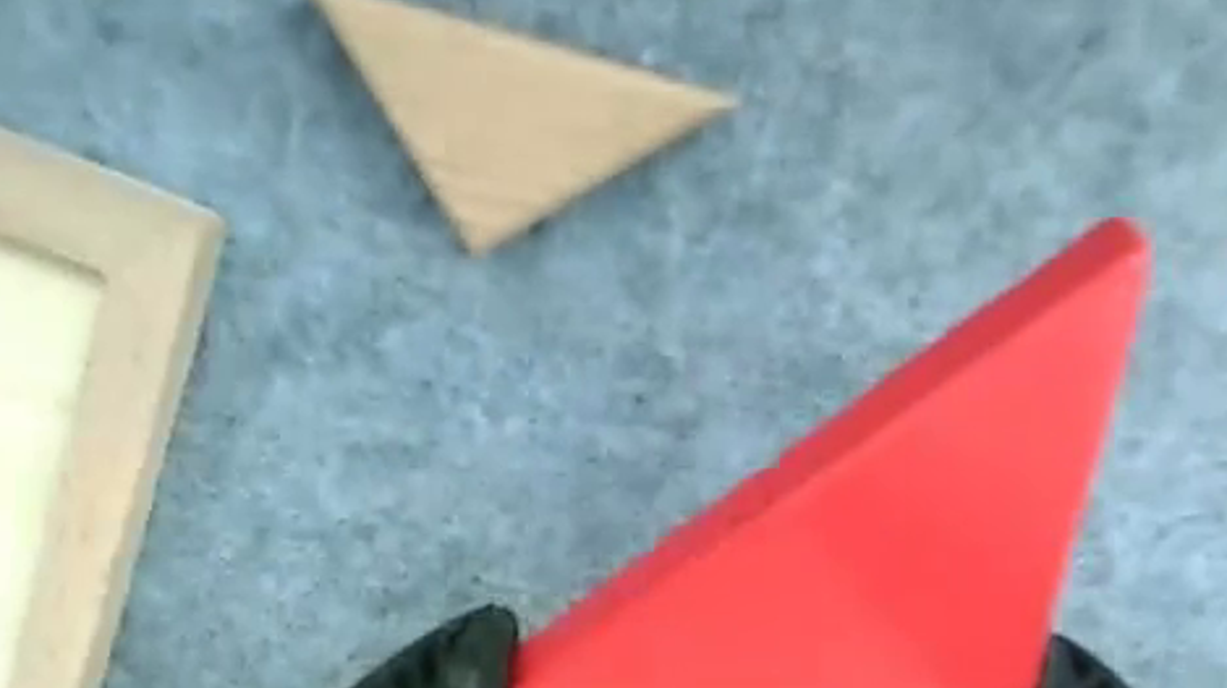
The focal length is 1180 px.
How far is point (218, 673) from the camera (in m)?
0.163
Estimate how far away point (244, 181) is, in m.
0.141
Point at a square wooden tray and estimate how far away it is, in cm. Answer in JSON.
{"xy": [139, 453], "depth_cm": 14.3}
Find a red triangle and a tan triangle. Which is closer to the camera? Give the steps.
Red triangle: pixel (848, 634), depth ≈ 10.6 cm
Tan triangle: pixel (508, 124), depth ≈ 12.9 cm
Comparison: 10.6 < 12.9
Answer: red triangle
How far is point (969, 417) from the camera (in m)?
0.096
